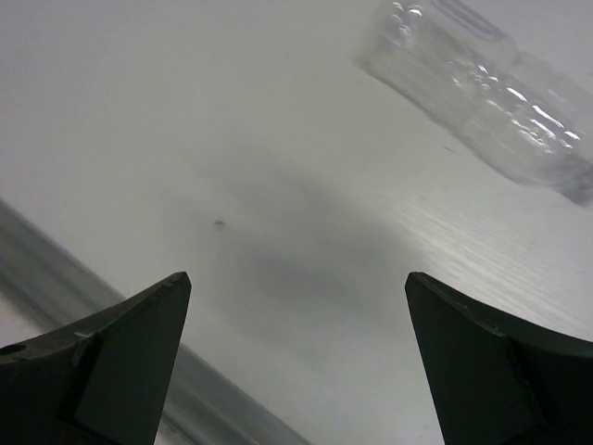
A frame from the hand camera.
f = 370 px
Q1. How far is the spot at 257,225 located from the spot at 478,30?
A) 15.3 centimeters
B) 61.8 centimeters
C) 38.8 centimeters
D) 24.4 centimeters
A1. D)

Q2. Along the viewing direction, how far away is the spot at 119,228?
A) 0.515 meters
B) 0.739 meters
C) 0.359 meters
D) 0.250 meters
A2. C)

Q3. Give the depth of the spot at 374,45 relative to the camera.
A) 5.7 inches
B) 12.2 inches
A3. B)

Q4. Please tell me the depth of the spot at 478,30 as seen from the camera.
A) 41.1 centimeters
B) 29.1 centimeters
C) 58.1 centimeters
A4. B)

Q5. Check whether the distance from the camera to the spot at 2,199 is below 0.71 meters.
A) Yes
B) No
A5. A)

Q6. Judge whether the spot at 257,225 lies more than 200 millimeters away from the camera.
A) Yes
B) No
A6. A)

